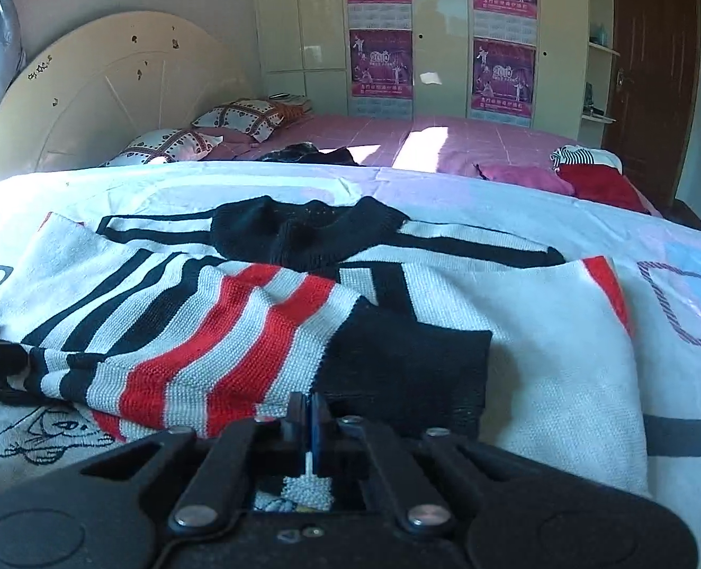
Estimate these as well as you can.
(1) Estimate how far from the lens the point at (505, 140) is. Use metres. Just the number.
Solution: 1.467
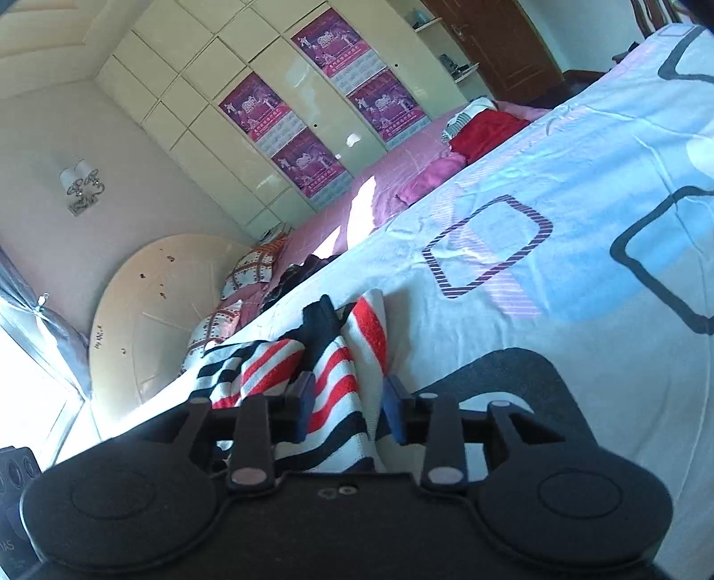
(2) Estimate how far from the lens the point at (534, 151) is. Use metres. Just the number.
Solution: 0.303
